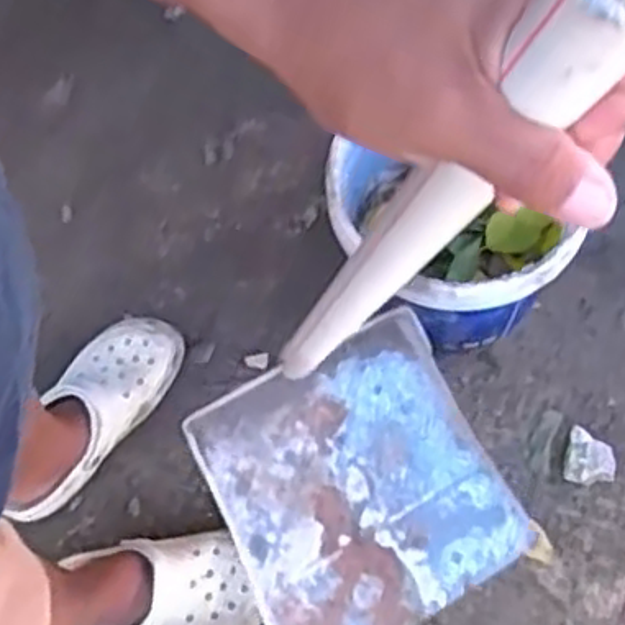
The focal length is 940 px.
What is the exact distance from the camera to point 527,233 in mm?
1132

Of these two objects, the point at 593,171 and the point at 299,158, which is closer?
the point at 593,171

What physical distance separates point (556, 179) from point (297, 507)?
2.459 feet

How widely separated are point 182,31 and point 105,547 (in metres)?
0.720

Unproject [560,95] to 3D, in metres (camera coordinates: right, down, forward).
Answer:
(0.070, -0.061, 0.253)

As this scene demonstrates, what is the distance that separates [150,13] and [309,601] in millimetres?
893

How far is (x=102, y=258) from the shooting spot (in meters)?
1.391

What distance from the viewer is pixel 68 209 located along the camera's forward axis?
1409 mm

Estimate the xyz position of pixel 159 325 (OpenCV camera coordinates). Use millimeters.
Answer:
(-198, 12, 1306)

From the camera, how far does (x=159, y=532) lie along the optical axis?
4.094ft

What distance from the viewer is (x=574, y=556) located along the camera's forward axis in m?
1.174

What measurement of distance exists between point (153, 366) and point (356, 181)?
0.365 metres

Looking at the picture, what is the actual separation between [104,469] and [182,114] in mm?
506

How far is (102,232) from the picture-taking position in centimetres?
139.9

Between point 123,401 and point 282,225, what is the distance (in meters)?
0.310

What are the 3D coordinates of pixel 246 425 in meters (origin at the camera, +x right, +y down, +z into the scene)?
(-0.062, 0.109, 0.983)

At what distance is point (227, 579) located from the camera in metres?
1.181

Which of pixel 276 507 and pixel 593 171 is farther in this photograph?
pixel 276 507

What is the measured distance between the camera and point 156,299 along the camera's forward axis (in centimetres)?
136.0

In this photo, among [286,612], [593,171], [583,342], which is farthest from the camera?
[583,342]

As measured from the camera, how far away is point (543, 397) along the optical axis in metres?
1.232

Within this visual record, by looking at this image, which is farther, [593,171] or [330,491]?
[330,491]

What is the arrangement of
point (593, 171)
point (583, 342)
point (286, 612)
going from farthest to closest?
point (583, 342) > point (286, 612) > point (593, 171)
